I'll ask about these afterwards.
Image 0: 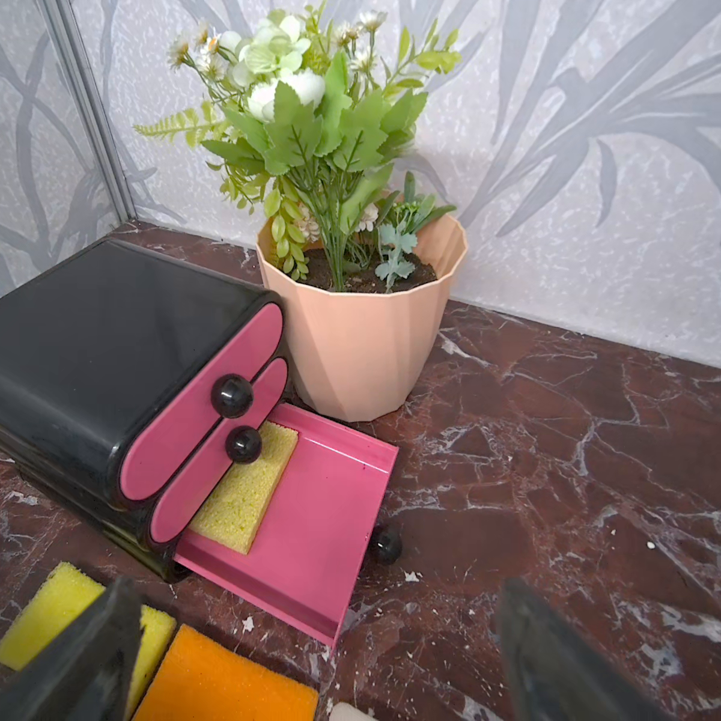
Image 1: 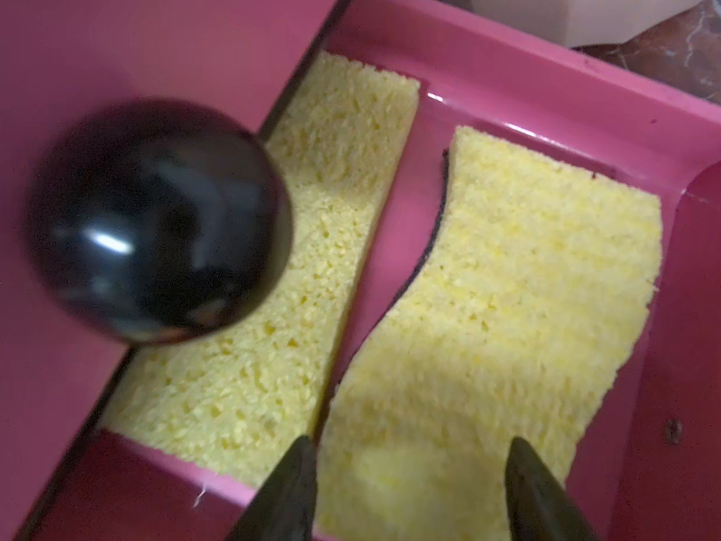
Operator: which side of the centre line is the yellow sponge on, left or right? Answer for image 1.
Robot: right
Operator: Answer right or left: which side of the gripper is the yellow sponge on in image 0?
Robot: left
